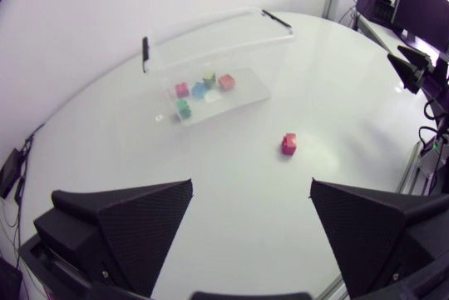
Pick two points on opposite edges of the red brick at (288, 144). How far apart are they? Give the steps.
Actual span ≈ 4.5 cm
Opposite edges: (288, 133), (288, 156)
Apparent span = 156 - 133 = 23 px
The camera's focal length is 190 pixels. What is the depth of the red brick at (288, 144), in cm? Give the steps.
Distance from the camera = focal length * actual span / apparent span = 190 * 4.5 / 23 = 37.2 cm
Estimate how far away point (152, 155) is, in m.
0.363
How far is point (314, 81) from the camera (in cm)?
51.1
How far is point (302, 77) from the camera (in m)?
0.515
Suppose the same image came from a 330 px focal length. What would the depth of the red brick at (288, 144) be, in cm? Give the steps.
Distance from the camera = focal length * actual span / apparent span = 330 * 4.5 / 23 = 64.6 cm
